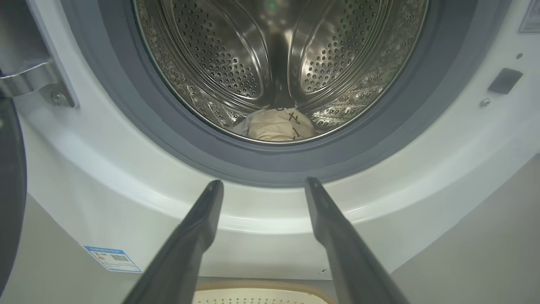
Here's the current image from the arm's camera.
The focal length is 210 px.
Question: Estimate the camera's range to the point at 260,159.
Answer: ~26.5 centimetres.

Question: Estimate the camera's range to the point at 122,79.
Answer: ~16.3 centimetres.

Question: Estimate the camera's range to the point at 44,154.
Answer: ~19.2 centimetres.

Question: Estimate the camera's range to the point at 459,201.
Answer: ~26.5 centimetres.

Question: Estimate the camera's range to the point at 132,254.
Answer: ~33.4 centimetres.

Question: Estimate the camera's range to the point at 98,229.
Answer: ~28.3 centimetres.

